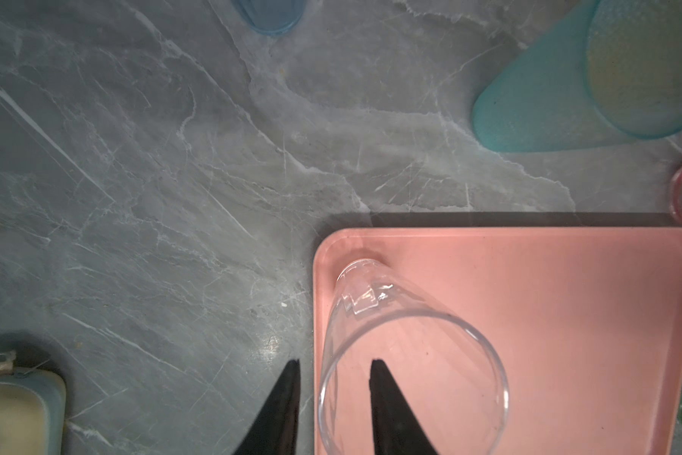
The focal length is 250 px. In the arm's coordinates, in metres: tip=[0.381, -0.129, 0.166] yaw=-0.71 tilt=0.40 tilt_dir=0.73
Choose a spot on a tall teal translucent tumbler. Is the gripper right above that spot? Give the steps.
Tall teal translucent tumbler: pixel (613, 81)
Where the gripper would land: (339, 361)
Offset right in the picture ≈ 0.133 m
Offset up in the picture ≈ 0.113 m
Picture right, in the arm's axes = (cos(yaw), sin(yaw)) = (cos(-0.71), sin(-0.71)) = (0.758, -0.652)
Picture up, in the arm's axes = (-sin(yaw), cos(yaw)) = (0.652, 0.758)
Move = offset right × picture right + offset up × picture up = 0.133 × (0.758, -0.652) + 0.113 × (0.652, 0.758) = (0.174, -0.001) m
Target = tip + move = (0.381, -0.129) + (0.174, -0.001) = (0.555, -0.130) m
Distance to move = √(0.174² + (-0.001)²) = 0.174 m
Lined up (within 0.02 m)? 0.174 ≥ 0.02, so no
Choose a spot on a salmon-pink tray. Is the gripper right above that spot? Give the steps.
Salmon-pink tray: pixel (580, 300)
Where the gripper would land: (339, 361)
Offset right in the picture ≈ 0.251 m
Offset up in the picture ≈ -0.032 m, after correcting for the viewing angle (in raw pixels, the point is above the landing spot)
Picture right, in the arm's axes = (cos(yaw), sin(yaw)) = (cos(-0.71), sin(-0.71)) = (0.758, -0.652)
Picture up, in the arm's axes = (-sin(yaw), cos(yaw)) = (0.652, 0.758)
Move = offset right × picture right + offset up × picture up = 0.251 × (0.758, -0.652) + (-0.032) × (0.652, 0.758) = (0.169, -0.188) m
Target = tip + move = (0.381, -0.129) + (0.169, -0.188) = (0.550, -0.317) m
Distance to move = √(0.169² + (-0.188)²) = 0.253 m
Lined up (within 0.02 m)? 0.253 ≥ 0.02, so no
